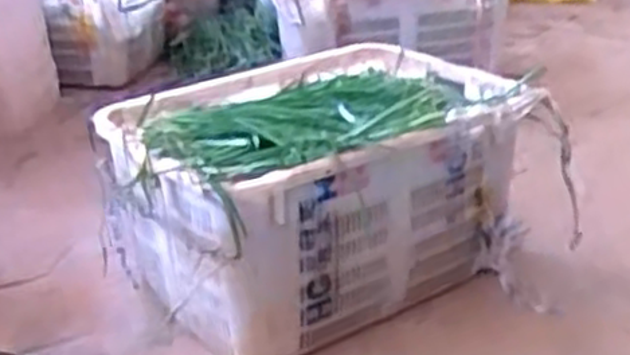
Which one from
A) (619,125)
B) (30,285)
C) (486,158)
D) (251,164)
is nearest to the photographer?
(251,164)

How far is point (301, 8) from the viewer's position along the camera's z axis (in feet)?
7.211

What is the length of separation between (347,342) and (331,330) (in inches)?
1.28

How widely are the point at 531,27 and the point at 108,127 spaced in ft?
5.318

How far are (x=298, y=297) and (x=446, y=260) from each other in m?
0.294

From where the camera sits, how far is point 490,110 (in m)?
1.421

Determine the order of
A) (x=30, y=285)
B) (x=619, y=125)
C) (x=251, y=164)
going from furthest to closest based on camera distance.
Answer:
(x=619, y=125) > (x=30, y=285) > (x=251, y=164)

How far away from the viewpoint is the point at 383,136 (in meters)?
1.351

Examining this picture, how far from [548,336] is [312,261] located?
397 millimetres

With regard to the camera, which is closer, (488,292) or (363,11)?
(488,292)

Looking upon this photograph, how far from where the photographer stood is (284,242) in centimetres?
126.5

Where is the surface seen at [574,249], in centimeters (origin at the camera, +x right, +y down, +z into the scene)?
(45.7, 12.7, 163.5)

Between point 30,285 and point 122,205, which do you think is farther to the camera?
point 30,285

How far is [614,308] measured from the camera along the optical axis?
149.4 centimetres

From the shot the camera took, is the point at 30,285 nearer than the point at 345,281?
No

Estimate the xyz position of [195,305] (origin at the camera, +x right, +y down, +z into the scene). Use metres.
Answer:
(-0.177, 0.190, 1.376)

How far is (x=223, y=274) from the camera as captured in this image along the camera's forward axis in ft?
4.254

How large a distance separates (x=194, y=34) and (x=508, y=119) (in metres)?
1.396

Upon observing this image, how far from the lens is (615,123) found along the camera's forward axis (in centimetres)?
204.5

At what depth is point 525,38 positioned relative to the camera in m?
2.599

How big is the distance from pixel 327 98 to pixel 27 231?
71.4cm

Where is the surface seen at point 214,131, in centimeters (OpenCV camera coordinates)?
(-14.9, -6.9, 138.2)

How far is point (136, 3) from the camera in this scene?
233.4cm
